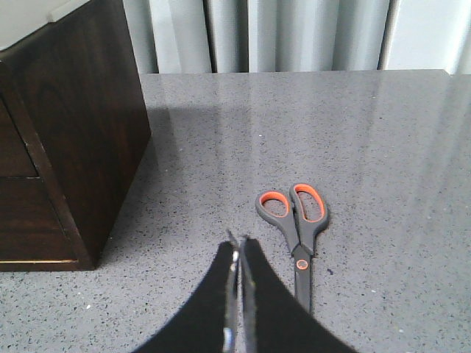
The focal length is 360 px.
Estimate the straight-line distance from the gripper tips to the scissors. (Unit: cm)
Roughly 25.9 cm.
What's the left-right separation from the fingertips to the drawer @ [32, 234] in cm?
Left: 17.9 cm.
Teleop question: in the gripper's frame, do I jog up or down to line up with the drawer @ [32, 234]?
Down.
